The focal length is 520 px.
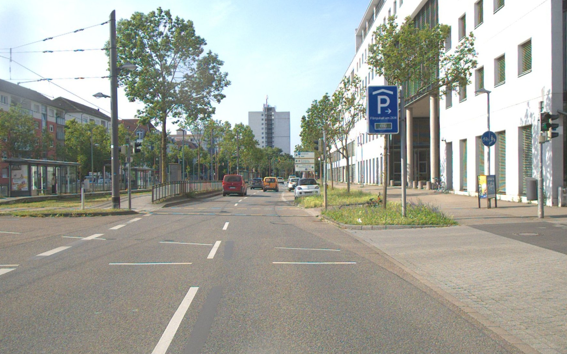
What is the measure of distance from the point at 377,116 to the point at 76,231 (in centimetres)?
1000

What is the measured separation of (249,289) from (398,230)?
890 cm

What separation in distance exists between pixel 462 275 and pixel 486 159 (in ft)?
67.0

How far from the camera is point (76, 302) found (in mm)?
6507

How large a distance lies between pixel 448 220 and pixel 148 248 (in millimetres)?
9173

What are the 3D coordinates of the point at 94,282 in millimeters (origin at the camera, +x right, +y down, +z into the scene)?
(-2809, 1497, 7757)

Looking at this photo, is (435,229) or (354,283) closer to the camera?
(354,283)

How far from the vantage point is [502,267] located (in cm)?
905

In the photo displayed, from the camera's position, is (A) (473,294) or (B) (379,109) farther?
(B) (379,109)

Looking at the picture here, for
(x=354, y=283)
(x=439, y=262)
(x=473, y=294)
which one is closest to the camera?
(x=473, y=294)

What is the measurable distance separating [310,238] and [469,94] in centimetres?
1934

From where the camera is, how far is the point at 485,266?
30.2 feet

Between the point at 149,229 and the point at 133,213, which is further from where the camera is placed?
the point at 133,213

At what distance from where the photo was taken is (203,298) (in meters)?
6.76

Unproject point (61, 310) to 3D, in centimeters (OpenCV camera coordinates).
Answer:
(-262, 150, 613)

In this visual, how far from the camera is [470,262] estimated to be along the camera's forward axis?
381 inches

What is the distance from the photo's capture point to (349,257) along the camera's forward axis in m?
10.6

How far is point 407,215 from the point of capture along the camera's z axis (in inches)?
677

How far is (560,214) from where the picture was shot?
17.0m

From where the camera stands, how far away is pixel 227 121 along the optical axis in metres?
59.3

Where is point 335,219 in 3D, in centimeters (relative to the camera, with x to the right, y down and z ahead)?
(191, 148, 1915)

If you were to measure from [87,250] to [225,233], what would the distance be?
4.63 meters

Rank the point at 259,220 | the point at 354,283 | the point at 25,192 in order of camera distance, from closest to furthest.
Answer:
the point at 354,283
the point at 259,220
the point at 25,192
